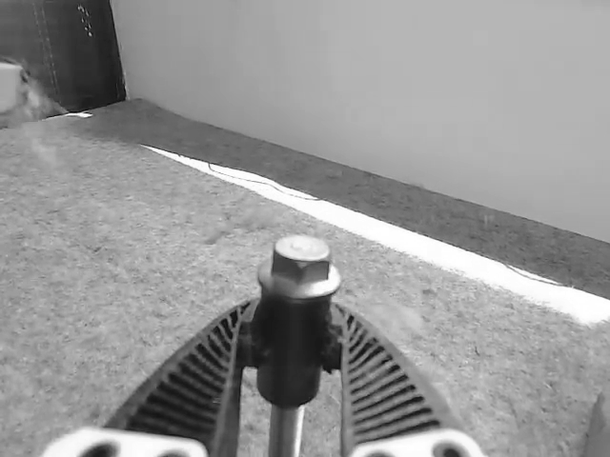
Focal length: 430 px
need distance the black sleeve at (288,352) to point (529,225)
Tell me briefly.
Looks like 40.1 centimeters.

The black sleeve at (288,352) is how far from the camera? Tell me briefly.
About 10.9 centimeters from the camera.

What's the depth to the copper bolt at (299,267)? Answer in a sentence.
Its depth is about 10.0 centimeters.

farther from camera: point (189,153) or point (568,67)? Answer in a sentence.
It would be point (189,153).

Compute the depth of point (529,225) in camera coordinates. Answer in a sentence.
That's 43.9 centimeters.

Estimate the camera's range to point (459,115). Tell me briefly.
Roughly 44.6 centimeters.

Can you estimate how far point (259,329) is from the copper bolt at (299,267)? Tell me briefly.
~2.3 centimeters

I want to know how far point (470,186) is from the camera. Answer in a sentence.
The depth is 47.1 centimeters.

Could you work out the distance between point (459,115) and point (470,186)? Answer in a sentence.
My estimate is 7.7 centimeters.

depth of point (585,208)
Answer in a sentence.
That's 41.7 centimeters.

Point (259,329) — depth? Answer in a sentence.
That's 11.1 centimeters.

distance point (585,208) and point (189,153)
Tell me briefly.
Approximately 45.2 centimeters.

